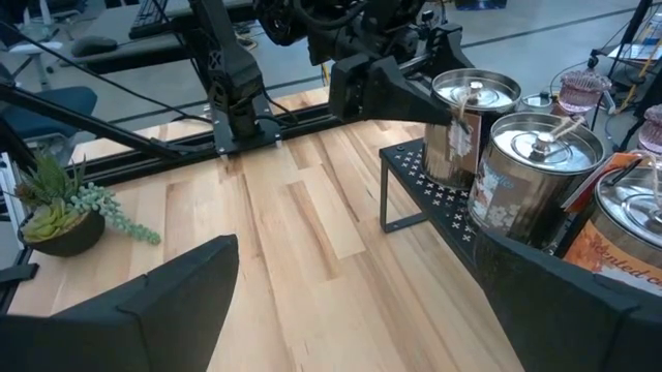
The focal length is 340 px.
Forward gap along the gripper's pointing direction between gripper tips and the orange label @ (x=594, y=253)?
8.1 centimeters.
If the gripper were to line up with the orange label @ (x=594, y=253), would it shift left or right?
Right.
